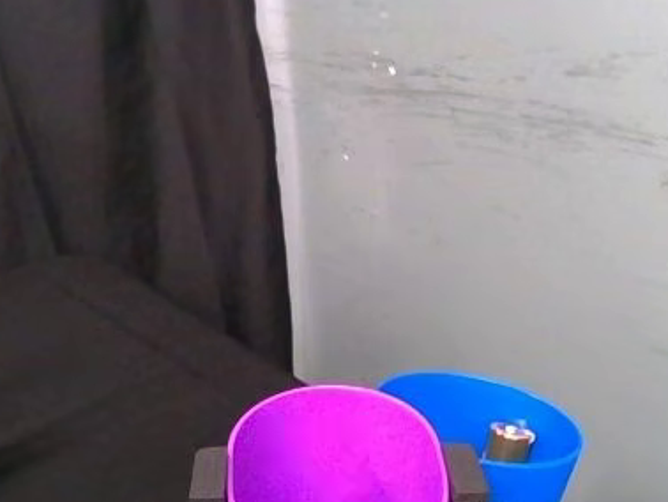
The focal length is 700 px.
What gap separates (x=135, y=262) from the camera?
2.946 feet

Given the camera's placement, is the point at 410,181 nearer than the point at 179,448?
No

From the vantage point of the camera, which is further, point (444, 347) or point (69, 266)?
point (444, 347)

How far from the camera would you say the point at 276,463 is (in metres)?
0.17

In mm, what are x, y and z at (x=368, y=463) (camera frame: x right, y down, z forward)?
(8, 53, 173)

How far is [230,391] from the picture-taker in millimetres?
553

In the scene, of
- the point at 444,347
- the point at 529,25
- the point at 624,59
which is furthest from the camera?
the point at 444,347

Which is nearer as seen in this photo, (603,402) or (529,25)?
(529,25)

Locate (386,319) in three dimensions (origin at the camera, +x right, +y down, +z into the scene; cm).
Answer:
(6.7, 8.9, 91.8)

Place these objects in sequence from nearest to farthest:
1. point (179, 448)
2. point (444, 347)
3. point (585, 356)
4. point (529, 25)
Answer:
point (179, 448) → point (529, 25) → point (585, 356) → point (444, 347)

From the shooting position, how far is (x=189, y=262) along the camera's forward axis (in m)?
0.93

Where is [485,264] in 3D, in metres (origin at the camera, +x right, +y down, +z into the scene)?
(0.161, 0.014, 0.762)

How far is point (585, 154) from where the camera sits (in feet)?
2.07

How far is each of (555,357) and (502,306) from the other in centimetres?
7.5

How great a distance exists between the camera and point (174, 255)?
92.1 cm

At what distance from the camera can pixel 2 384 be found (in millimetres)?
580

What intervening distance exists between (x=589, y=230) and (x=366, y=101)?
0.966ft

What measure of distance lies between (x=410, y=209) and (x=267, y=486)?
662 millimetres

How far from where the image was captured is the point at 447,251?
796 millimetres

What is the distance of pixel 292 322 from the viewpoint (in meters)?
1.04

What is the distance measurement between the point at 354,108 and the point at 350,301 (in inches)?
10.76

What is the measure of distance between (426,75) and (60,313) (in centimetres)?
45.1

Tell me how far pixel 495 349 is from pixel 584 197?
220 millimetres
